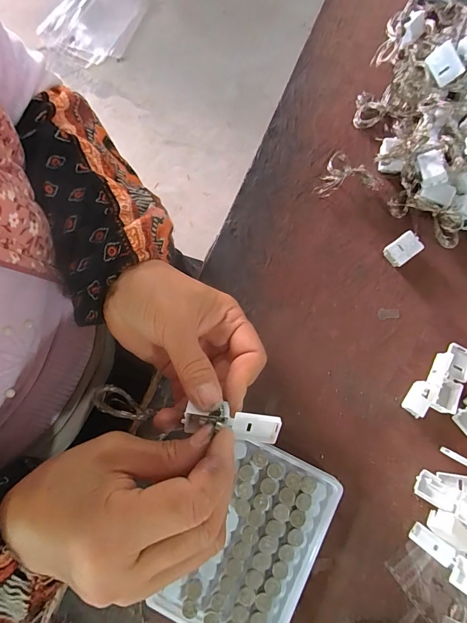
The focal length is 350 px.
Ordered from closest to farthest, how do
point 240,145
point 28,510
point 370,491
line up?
point 28,510 < point 370,491 < point 240,145

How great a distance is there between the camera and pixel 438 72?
0.924 feet

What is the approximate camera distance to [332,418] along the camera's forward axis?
0.28 metres

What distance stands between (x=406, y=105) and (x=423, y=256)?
5.11 inches

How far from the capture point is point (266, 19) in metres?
1.23

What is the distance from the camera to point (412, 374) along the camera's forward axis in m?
0.29

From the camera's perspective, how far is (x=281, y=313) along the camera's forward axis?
0.980 feet

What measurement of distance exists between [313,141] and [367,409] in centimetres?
24.2

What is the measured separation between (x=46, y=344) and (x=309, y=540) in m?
0.26

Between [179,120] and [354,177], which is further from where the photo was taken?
[179,120]

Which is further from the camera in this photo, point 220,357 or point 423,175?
point 423,175

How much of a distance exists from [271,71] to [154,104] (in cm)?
41.4

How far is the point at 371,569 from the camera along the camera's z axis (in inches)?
10.32

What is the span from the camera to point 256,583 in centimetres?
24.3

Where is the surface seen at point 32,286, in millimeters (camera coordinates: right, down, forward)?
(-138, -17, 243)

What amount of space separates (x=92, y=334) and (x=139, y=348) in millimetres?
122

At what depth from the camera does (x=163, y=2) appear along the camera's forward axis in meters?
1.29

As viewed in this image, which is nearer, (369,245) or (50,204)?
(50,204)

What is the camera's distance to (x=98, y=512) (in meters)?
0.15

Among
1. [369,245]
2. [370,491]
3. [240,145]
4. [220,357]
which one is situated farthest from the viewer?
[240,145]

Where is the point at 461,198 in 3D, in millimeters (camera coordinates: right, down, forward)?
(192, -95, 296)

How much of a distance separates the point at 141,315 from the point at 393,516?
24.1 centimetres

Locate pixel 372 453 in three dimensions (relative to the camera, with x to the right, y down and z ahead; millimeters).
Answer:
(109, 112, 278)
